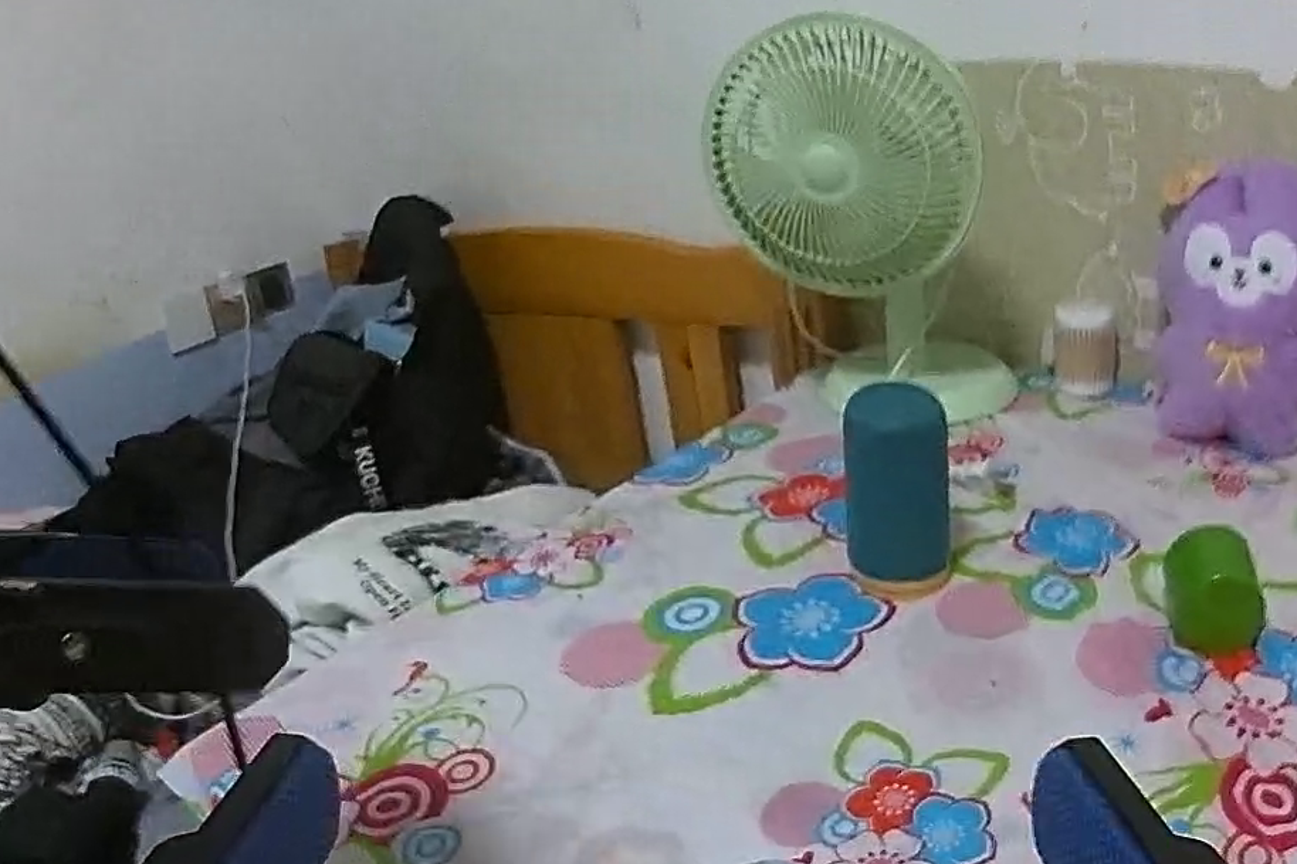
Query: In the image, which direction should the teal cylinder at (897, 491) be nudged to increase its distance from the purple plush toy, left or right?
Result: Left.
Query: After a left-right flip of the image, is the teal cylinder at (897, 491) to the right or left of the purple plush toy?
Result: Right.
